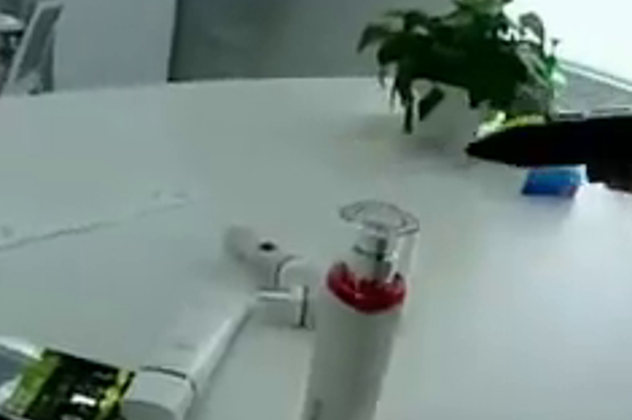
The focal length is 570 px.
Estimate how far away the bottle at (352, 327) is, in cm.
33.0
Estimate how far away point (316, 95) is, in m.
1.370
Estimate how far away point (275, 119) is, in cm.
110.3
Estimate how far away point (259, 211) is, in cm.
68.8
